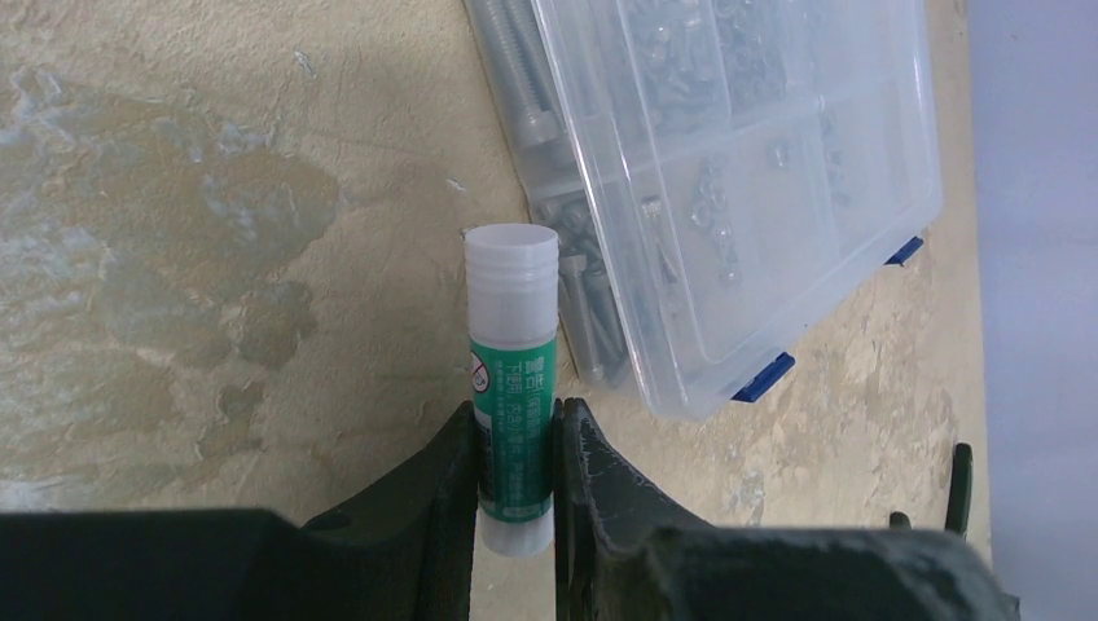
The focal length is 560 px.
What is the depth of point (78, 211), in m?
0.100
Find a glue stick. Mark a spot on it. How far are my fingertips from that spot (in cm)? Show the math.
Where the fingertips would meet: at (527, 406), depth ≈ 14.8 cm
Glue stick: at (513, 251), depth ≈ 11.2 cm
Ahead = object depth − fingertip depth = 11.2 − 14.8 = -3.6 cm
Right of the fingertips ≈ -0.1 cm
Down from the fingertips ≈ -3.7 cm
Total distance = √(ahead² + right² + down²) = √((-3.6)² + (-0.1)² + (-3.7)²) = 5.2 cm
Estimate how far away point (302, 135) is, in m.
0.124
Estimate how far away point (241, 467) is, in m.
0.118
